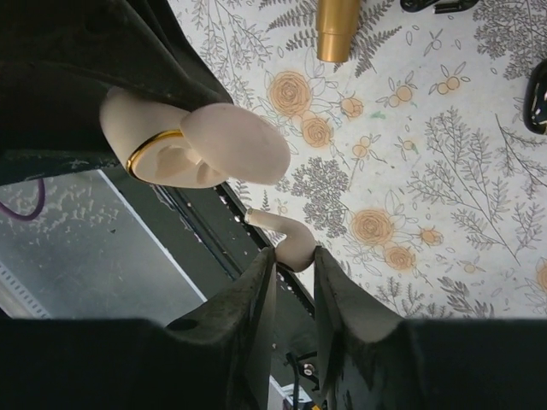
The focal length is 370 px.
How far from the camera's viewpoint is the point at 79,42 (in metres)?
0.073

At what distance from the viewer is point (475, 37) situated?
0.258 m

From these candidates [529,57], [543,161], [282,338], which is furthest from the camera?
[282,338]

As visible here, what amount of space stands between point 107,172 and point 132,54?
404 mm

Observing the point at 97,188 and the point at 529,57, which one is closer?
the point at 529,57

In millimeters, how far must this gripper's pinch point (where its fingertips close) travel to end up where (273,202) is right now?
238

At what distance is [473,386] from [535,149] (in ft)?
1.022

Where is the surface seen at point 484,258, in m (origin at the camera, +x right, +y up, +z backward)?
(0.192, -0.049, -0.324)

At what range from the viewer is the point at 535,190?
28.4cm

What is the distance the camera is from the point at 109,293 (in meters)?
0.563

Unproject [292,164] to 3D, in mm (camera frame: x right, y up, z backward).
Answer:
(19, 39, -358)

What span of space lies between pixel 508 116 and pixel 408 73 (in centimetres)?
8.2

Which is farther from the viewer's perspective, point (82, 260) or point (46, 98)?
point (82, 260)

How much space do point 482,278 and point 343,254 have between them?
13.3cm

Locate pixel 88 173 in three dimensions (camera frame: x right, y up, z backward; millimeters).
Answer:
(-227, 38, -468)

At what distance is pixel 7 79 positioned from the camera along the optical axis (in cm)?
10.3

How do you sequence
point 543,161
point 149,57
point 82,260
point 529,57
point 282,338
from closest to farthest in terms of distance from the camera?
point 149,57, point 529,57, point 543,161, point 282,338, point 82,260

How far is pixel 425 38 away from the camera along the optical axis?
10.64 inches

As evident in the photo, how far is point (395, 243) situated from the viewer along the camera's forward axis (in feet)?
1.155

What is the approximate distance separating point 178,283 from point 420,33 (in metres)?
0.397

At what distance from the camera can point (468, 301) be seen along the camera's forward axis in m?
0.347

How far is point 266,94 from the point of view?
0.338 meters

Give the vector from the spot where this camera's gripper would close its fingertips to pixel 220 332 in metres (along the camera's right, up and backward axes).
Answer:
(-0.018, -0.003, 0.082)

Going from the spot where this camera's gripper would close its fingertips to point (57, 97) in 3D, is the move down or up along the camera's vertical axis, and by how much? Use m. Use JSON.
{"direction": "up", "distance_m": 0.052}

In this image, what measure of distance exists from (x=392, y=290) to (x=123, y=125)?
0.335 metres

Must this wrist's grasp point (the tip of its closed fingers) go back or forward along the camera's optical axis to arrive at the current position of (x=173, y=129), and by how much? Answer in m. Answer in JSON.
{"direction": "back", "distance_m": 0.043}

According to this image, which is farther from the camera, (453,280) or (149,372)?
(453,280)
